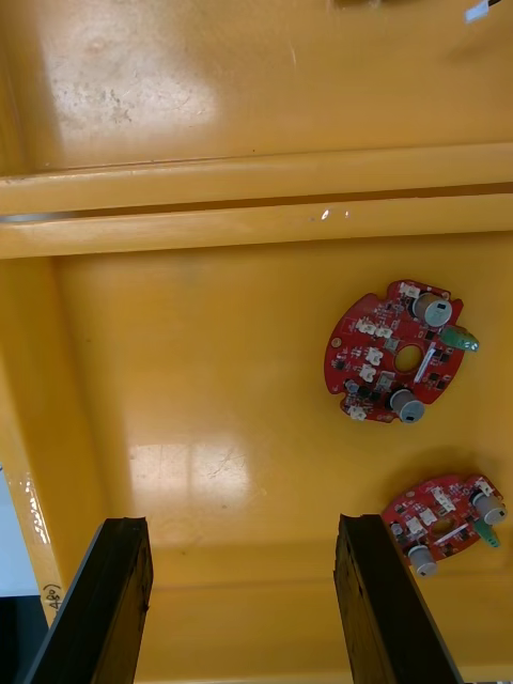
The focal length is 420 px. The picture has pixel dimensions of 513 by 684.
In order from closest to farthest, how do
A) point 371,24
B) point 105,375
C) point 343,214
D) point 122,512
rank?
point 343,214 → point 371,24 → point 105,375 → point 122,512

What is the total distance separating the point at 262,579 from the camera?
0.326 meters

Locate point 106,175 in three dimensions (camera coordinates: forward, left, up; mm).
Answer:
(169, 57, 63)

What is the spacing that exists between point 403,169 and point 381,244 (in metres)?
0.075

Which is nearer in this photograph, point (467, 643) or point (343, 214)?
point (343, 214)

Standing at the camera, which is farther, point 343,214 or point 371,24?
point 371,24

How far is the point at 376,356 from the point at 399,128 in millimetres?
126

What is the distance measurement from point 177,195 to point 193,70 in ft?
0.289

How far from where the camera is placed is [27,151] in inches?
8.88

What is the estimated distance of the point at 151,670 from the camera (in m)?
0.283

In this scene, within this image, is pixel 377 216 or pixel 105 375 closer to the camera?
pixel 377 216

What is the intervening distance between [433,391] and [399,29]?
204 mm

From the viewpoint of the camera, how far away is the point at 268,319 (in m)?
0.256

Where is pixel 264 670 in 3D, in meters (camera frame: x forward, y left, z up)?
(0.278, -0.012, -0.227)

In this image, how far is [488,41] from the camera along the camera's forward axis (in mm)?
210

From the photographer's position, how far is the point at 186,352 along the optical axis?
0.263 meters

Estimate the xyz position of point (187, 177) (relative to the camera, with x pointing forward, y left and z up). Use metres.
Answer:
(0.170, 0.024, 0.062)

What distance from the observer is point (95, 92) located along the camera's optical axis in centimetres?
21.7

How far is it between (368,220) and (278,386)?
0.129 m

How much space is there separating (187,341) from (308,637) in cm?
22.8

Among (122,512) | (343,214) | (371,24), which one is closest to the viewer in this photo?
(343,214)

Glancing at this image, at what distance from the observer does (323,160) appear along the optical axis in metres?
0.168

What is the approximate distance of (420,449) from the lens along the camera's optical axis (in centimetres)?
28.8
